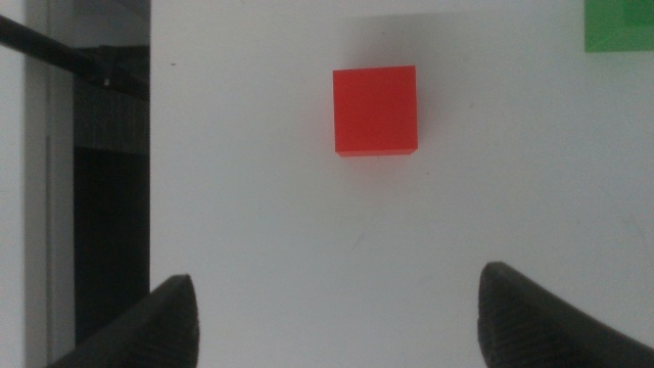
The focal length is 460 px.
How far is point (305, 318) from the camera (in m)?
0.330
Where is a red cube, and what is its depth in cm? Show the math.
Pixel: (377, 110)
Edge pixels: (333, 112), (417, 110)
Apparent size = √((417 - 333)² + (112 - 110)²) = 84 px
Actual size ≈ 4.9 cm
Distance from the camera = focal length · actual size / apparent size = 460 · 4.9 / 84 = 26.8 cm
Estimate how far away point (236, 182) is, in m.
0.338
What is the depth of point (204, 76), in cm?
34.2
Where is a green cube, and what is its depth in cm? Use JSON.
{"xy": [618, 26], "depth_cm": 27.2}
